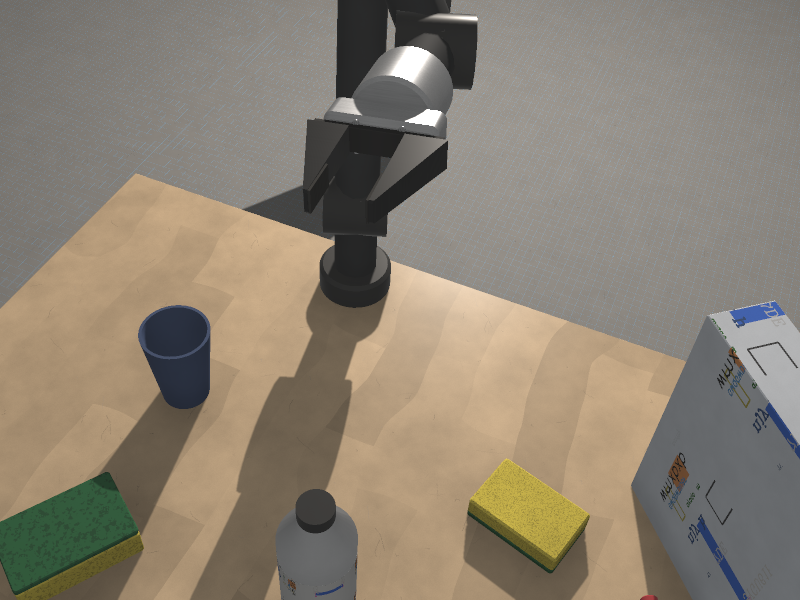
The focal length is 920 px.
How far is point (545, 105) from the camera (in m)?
2.578
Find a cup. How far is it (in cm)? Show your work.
Pixel: (178, 339)
Opposite edges: (174, 305), (174, 407)
Span in the image = 407 - 305 = 102 px
Physical span ≈ 10.4 cm
Depth = focal length × physical span / span in the image = 920 × 10.4 / 102 = 93.8 cm
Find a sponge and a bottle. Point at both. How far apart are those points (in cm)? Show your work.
Sponge: at (528, 515), depth ≈ 83.5 cm
Bottle: at (317, 550), depth ≈ 68.8 cm
Offset across the image ≈ 17.9 cm
Depth offset = 83.5 - 68.8 = 14.7 cm
Straight-line distance = √(offset across the image² + depth offset²) = √(17.9² + 14.7²) = 23.2 cm
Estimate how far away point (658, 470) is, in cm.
83.1
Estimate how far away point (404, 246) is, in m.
2.167
